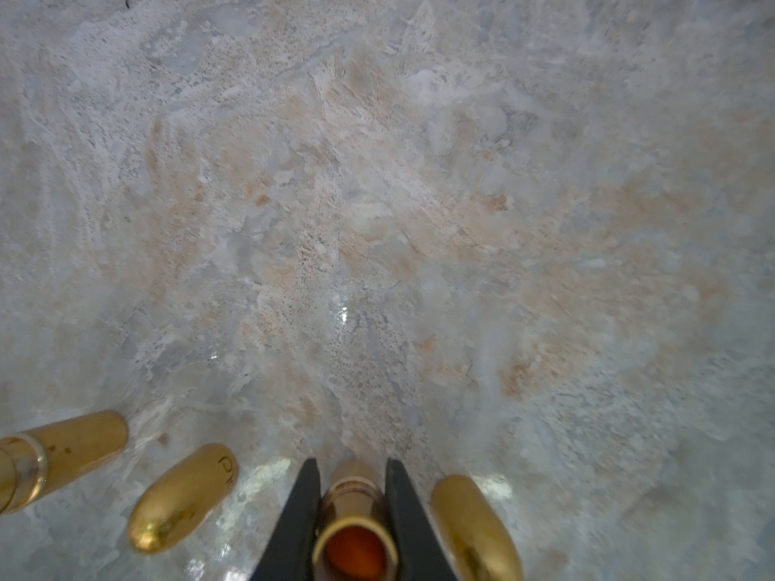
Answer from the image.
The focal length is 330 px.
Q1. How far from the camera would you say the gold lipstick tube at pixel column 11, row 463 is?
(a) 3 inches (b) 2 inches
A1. a

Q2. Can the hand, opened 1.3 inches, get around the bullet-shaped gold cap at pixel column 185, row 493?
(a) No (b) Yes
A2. b

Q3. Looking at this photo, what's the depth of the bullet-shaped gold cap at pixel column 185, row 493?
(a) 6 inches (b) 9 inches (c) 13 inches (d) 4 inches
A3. d

